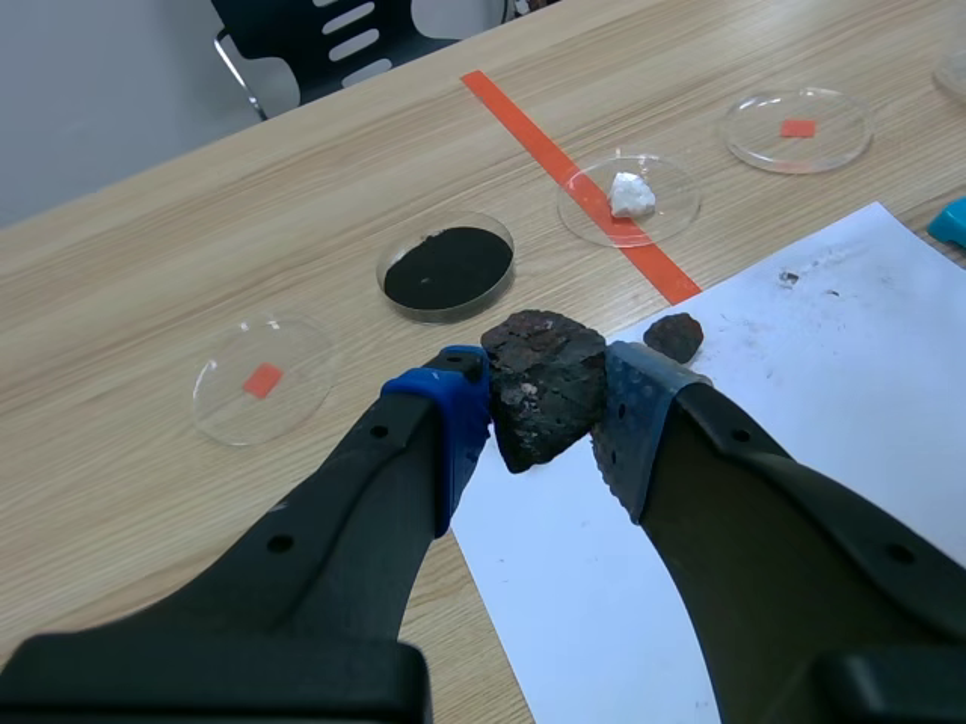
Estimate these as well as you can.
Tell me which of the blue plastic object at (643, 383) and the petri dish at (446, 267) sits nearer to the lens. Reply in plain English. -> The blue plastic object sits closer.
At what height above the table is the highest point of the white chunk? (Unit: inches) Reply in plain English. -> Its top is 0.6 inches up.
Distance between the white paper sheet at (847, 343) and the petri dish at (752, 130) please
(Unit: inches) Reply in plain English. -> 7.5 inches or so.
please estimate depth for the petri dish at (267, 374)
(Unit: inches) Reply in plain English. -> Around 14.1 inches.
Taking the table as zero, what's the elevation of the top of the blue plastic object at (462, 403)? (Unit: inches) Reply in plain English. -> It reaches 6.6 inches.
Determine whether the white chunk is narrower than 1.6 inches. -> Yep.
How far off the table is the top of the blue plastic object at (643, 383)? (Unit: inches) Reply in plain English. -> Its top is 6.3 inches up.
